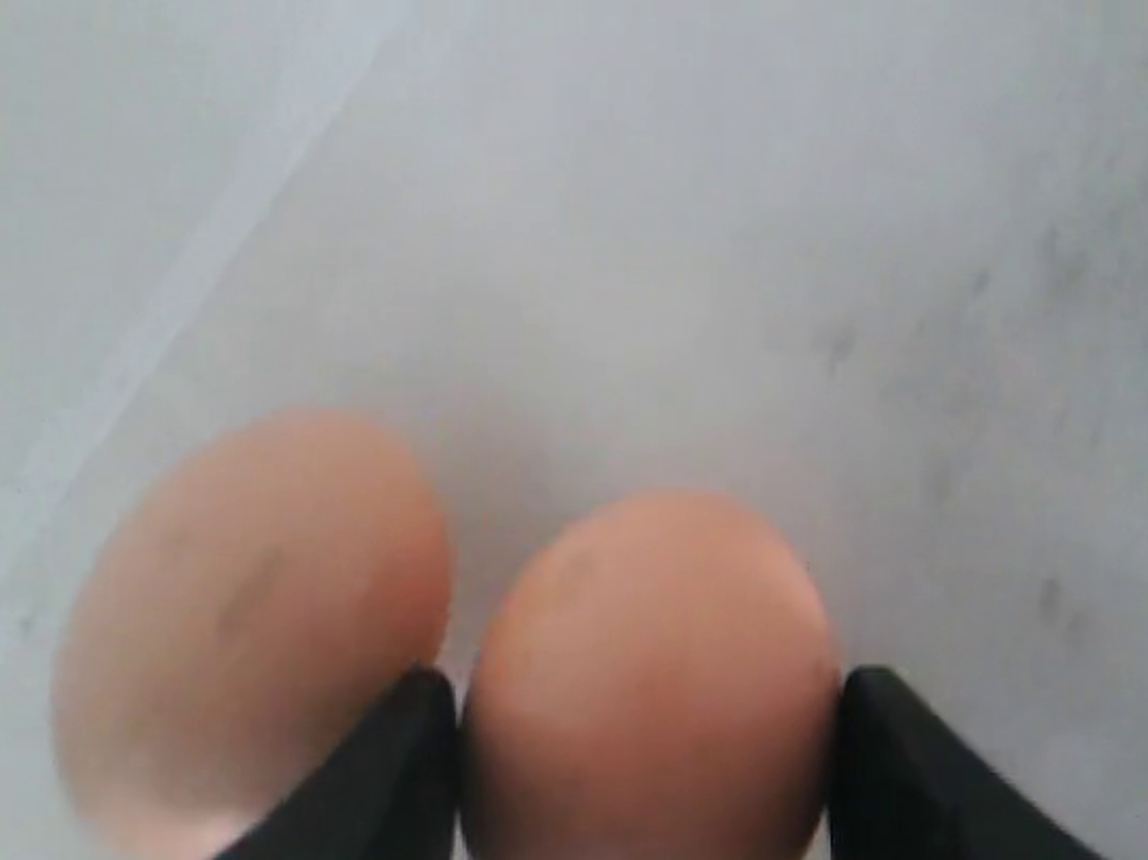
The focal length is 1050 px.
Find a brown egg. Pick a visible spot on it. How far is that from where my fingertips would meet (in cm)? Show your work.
Where the fingertips would meet: pixel (650, 746), depth ≈ 12.0 cm
Brown egg: pixel (654, 686), depth ≈ 10.2 cm
Forward = object depth − fingertip depth = 10.2 − 12.0 = -1.8 cm
Right of the fingertips ≈ 0.1 cm
Down from the fingertips ≈ -1.1 cm
Total distance = √(forward² + right² + down²) = √((-1.8)² + 0.1² + (-1.1)²) = 2.1 cm
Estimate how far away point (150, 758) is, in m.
0.112
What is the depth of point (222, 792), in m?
0.113
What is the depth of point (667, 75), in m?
0.131
